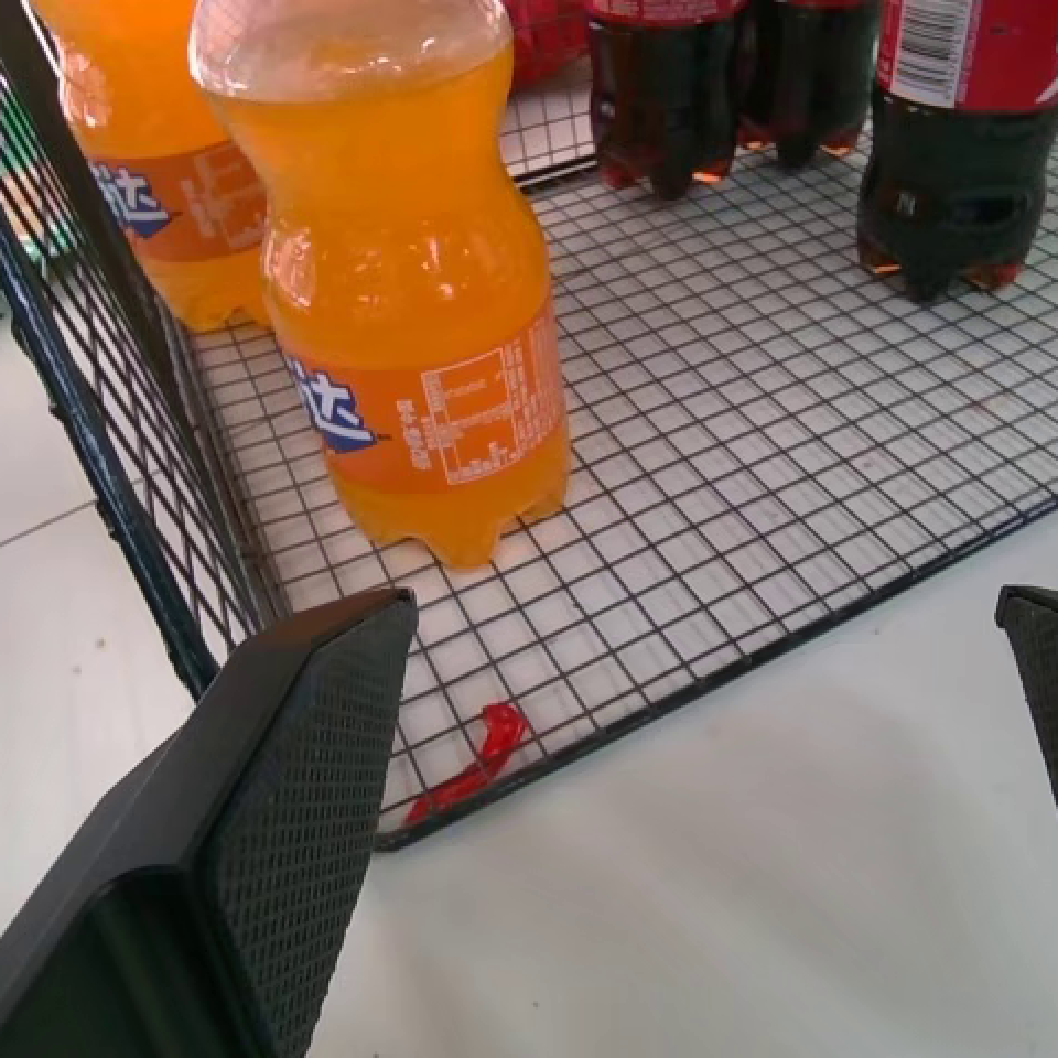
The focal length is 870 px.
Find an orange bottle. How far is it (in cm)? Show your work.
Pixel: (400, 329)
Endpoints: (262, 297), (547, 249)
Size in the image = √((547 - 262)² + (297 - 249)²) = 289 px
Actual size ≈ 6.2 cm
Distance = focal length × actual size / size in the image = 870 × 6.2 / 289 = 18.7 cm
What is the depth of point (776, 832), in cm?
17.5
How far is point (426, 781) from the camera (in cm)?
19.1
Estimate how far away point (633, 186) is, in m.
0.38
